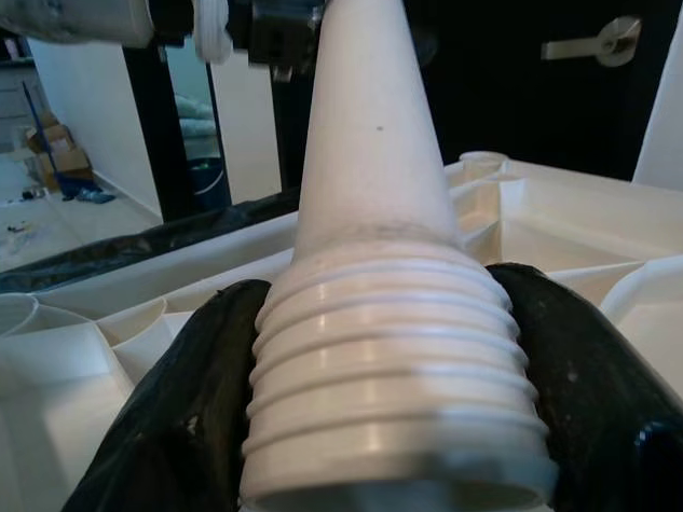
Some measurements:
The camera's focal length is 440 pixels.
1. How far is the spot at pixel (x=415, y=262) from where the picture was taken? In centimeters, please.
6.5 cm
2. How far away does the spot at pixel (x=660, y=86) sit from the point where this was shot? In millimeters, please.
523 mm
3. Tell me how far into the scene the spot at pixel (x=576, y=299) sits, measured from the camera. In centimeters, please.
7.1 cm
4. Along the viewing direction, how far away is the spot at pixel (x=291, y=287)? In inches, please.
2.7 in
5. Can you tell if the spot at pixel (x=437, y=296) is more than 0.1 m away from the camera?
No
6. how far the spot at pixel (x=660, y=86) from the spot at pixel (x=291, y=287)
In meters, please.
0.636 m
